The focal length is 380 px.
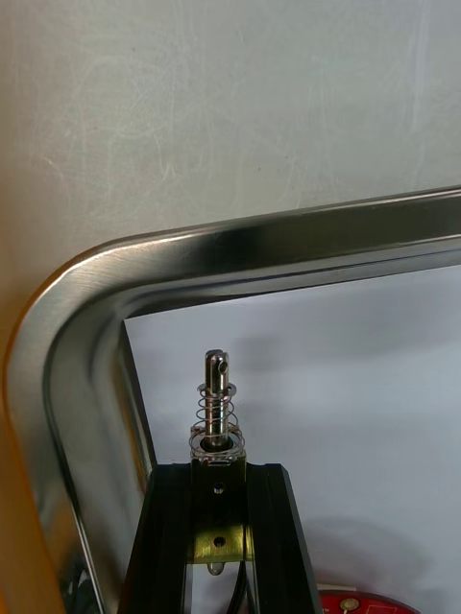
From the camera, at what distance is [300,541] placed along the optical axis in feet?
0.251

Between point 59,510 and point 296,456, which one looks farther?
point 296,456

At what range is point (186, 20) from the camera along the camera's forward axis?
0.335 ft

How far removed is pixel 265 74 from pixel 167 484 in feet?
0.371

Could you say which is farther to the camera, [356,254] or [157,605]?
[356,254]

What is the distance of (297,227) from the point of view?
0.084m

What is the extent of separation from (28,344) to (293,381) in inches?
3.06

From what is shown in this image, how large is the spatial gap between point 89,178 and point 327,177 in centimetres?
6.9

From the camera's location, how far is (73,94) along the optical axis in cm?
10.5

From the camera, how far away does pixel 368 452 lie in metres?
0.127

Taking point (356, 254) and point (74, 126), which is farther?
point (74, 126)

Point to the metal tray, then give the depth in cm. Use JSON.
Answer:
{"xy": [241, 249], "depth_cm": 8.4}

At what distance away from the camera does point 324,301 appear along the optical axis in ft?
0.382

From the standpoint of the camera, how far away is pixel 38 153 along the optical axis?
0.353 feet

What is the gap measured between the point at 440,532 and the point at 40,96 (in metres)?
0.194

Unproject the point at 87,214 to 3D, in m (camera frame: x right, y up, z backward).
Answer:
(-0.039, 0.025, -0.111)

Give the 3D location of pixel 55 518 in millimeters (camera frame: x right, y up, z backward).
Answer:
(-44, -59, -99)

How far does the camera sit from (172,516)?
83mm
